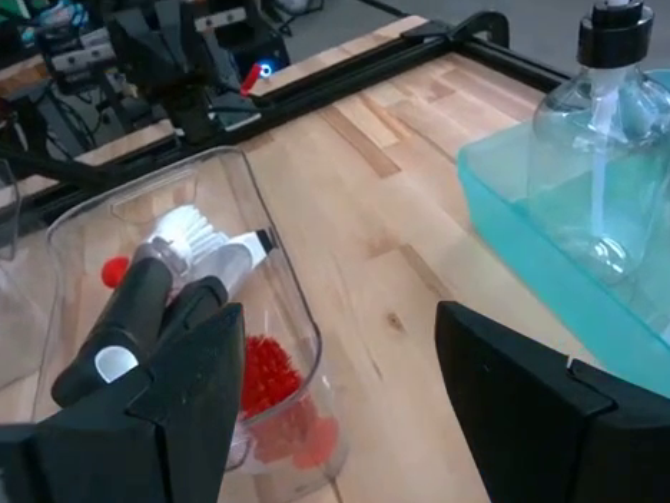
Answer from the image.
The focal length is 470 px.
* **closer: the surface at 500,145 or the surface at 563,291:** surface at 563,291
* **distance the surface at 146,287 to the surface at 265,346 (centimeters):** 8
* **the surface at 146,287-the surface at 169,380 closer to camera:** surface at 169,380
* **depth margin the surface at 358,361 over the surface at 265,346 (centimeters):** 7
* **d(the surface at 169,380, the surface at 500,145) (centimeters):** 35
* **depth of the surface at 155,53 (centimeters):** 36
* **distance from the surface at 358,361 to the surface at 155,53 (centimeters):** 29
